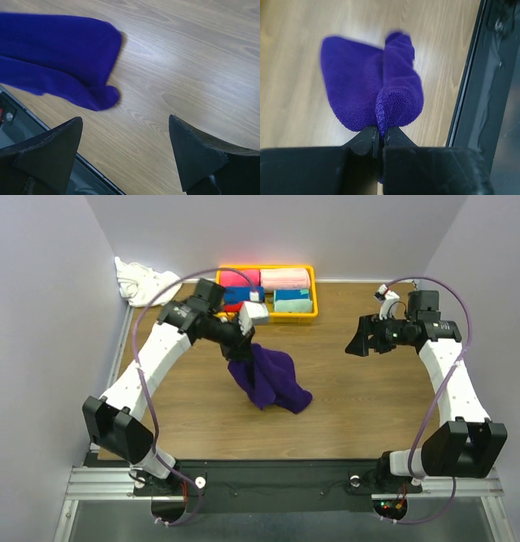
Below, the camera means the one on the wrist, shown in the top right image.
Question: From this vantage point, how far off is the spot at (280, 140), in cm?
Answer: 34.5

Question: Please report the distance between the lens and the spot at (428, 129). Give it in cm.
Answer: 39.9

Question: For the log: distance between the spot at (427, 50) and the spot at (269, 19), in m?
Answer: 0.361

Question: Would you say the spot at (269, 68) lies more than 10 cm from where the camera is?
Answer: Yes.

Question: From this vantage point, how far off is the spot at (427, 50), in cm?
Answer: 39.4

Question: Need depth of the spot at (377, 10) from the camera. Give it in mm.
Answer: 373

